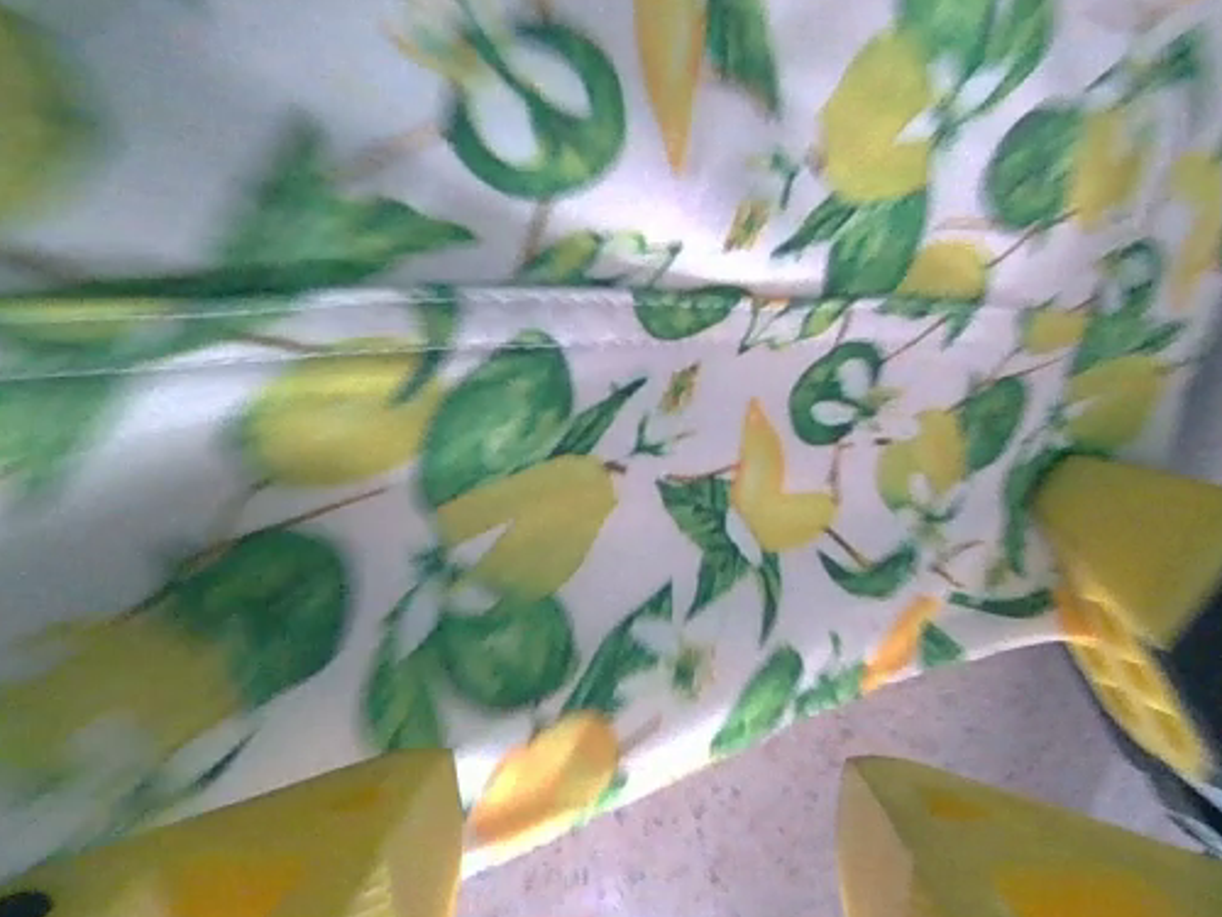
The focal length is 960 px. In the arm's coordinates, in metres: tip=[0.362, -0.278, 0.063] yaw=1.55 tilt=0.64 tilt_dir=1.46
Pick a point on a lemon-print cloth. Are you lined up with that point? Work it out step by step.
Lemon-print cloth: at (526, 319)
Going straight down, the gripper lands at: (471, 608)
Offset right in the picture ≈ 0.011 m
Offset up in the picture ≈ 0.035 m
Picture right, in the arm's axes = (cos(yaw), sin(yaw)) = (cos(1.55), sin(1.55)) = (0.021, 1.000)
Picture up, in the arm's axes = (-sin(yaw), cos(yaw)) = (-1.000, 0.021)
Move = offset right × picture right + offset up × picture up = 0.011 × (0.021, 1.000) + 0.035 × (-1.000, 0.021) = (-0.035, 0.012) m
Target = tip + move = (0.362, -0.278) + (-0.035, 0.012) = (0.327, -0.266) m
Distance to move = √((-0.035)² + 0.012²) = 0.037 m
Lined up (within 0.02 m)? 0.037 ≥ 0.02, so no
